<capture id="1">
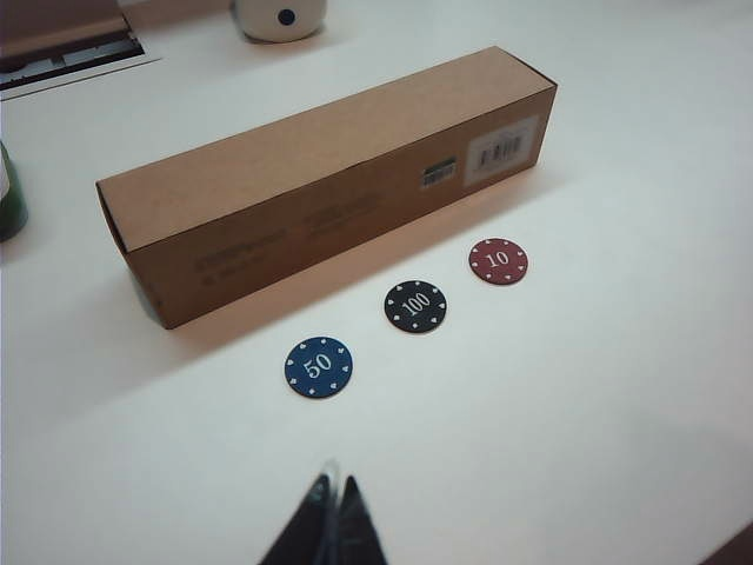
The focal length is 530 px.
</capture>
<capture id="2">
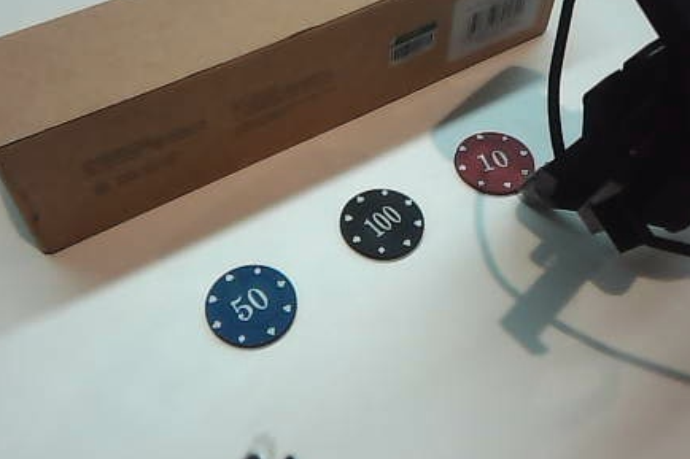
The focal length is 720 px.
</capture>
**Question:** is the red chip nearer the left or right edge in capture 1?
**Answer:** right

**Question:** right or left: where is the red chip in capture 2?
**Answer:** right

